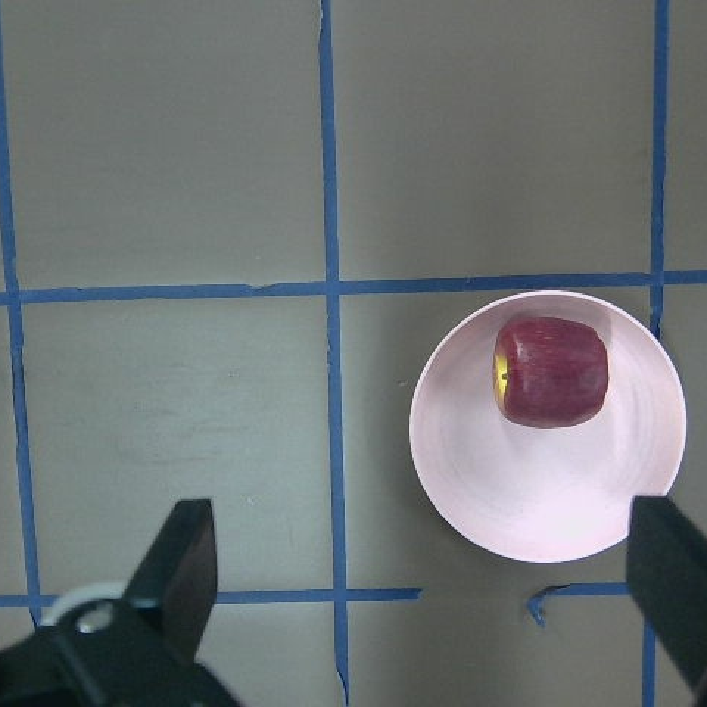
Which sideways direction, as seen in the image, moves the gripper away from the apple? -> left
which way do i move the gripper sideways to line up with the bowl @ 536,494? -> right
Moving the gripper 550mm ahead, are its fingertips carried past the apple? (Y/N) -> Y
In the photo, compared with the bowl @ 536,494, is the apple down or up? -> up
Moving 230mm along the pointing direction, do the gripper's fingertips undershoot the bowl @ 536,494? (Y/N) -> Y
